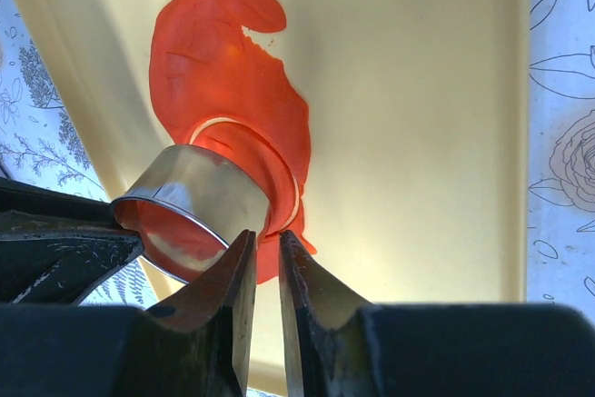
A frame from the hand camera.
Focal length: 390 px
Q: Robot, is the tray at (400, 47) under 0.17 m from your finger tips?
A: Yes
